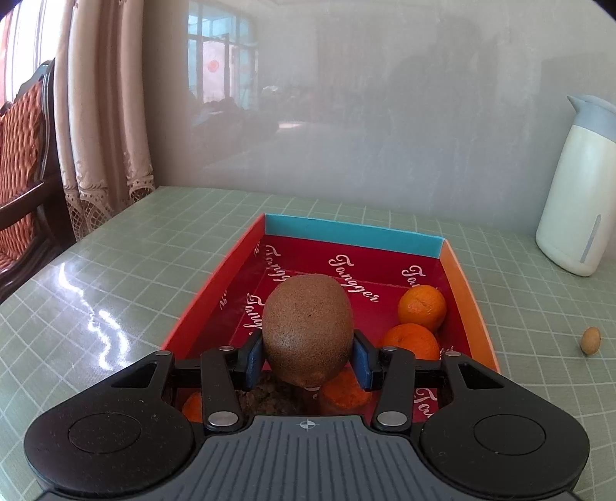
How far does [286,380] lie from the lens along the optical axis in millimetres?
122

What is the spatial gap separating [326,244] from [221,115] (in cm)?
35.1

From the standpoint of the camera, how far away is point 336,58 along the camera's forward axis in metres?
0.349

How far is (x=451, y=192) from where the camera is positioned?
407 millimetres

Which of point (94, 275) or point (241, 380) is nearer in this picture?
point (241, 380)

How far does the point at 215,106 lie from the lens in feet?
1.419

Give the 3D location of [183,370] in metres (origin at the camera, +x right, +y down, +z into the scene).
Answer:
(-0.043, 0.036, 0.088)

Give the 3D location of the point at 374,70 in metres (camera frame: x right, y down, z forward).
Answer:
(0.099, -0.288, 0.345)

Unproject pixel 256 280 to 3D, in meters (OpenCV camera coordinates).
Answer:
(-0.044, 0.012, 0.247)

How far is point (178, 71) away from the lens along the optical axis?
1.336 ft

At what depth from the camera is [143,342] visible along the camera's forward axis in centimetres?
18.8

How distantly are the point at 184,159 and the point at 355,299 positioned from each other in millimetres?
450

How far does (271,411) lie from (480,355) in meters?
0.116

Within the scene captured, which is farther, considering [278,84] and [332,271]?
[278,84]

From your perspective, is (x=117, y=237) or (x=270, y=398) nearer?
(x=270, y=398)

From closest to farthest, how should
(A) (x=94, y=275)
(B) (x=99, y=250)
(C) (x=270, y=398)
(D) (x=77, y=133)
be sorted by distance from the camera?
(C) (x=270, y=398)
(A) (x=94, y=275)
(B) (x=99, y=250)
(D) (x=77, y=133)

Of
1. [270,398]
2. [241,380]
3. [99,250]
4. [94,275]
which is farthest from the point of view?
[99,250]

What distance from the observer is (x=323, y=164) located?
1.455ft

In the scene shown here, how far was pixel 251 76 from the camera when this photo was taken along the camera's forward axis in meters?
0.392

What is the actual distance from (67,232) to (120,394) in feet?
2.191

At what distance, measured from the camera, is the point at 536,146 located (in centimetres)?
31.9

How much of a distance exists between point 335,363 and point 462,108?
0.414 m

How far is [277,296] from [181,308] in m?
0.132
